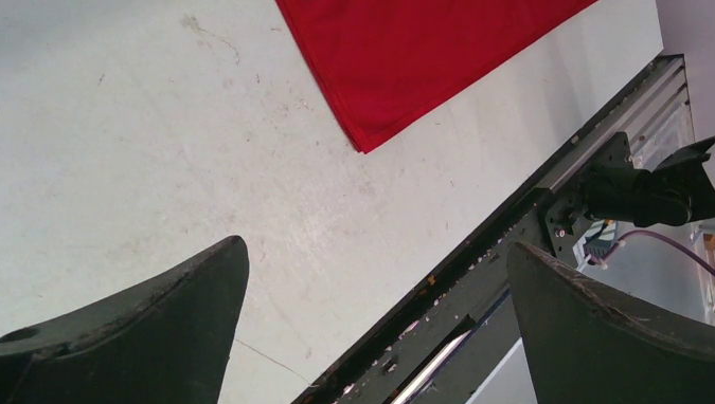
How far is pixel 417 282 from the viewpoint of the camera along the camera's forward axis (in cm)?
41.4

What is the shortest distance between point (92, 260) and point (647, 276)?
2.342 feet

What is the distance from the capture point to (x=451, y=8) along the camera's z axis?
1.308ft

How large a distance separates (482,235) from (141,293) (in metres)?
0.40

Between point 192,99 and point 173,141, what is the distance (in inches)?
1.14

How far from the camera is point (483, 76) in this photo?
1.409ft

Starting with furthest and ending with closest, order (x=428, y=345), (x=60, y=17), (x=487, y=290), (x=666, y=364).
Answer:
1. (x=487, y=290)
2. (x=428, y=345)
3. (x=60, y=17)
4. (x=666, y=364)

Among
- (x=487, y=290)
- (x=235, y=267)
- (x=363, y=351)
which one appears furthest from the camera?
(x=487, y=290)

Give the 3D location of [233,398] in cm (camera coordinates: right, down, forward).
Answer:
(-8.7, 13.9, 32.7)

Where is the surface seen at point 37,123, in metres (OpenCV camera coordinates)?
(-0.171, -0.042, 0.250)

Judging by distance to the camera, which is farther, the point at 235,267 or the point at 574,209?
the point at 574,209

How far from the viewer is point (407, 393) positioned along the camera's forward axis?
1.365ft

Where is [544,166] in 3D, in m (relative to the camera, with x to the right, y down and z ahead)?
(0.214, -0.040, 0.507)

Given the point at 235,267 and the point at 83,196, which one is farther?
the point at 83,196

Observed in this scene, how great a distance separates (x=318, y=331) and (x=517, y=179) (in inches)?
10.49

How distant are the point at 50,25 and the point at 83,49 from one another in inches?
0.69

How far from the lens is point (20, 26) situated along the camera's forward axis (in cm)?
24.2

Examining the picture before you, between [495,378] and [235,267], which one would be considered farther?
[495,378]

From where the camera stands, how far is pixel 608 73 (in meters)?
0.56

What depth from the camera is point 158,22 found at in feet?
0.91

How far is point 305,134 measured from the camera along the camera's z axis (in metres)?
0.34

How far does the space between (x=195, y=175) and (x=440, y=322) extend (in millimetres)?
262

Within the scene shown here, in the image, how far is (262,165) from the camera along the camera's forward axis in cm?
32.1
